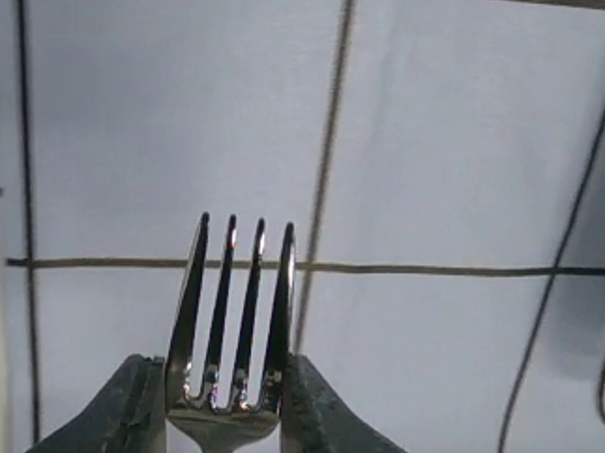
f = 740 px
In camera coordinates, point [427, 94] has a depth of 21.2cm.
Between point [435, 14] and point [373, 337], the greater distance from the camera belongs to point [373, 337].
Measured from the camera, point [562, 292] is 25.2cm away.
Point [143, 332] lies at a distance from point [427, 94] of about 10.9cm.
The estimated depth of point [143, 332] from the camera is 22.2cm.
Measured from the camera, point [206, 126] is 20.1cm away.
